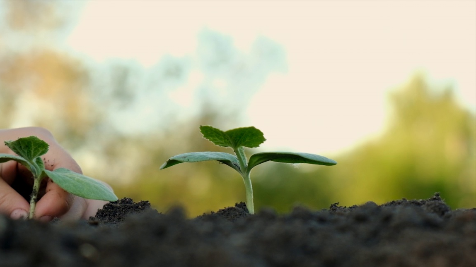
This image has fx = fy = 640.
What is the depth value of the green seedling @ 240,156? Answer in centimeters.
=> 38.1
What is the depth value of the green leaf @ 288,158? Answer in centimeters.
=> 38.3
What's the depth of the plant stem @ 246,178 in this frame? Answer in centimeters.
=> 38.9
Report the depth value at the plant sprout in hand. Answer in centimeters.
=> 39.3
